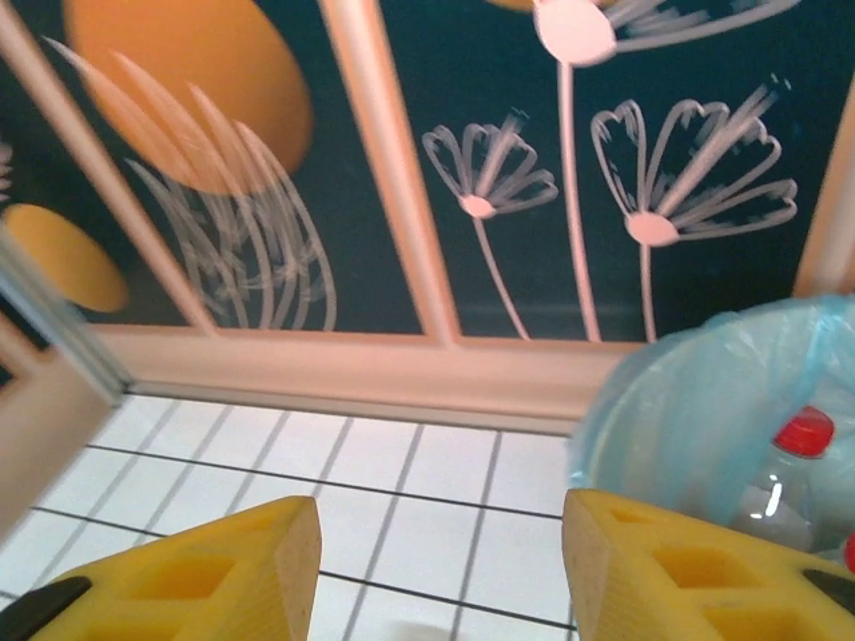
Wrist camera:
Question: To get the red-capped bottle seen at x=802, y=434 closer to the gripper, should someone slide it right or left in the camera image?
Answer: left

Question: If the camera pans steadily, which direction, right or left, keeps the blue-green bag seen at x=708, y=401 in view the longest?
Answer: right

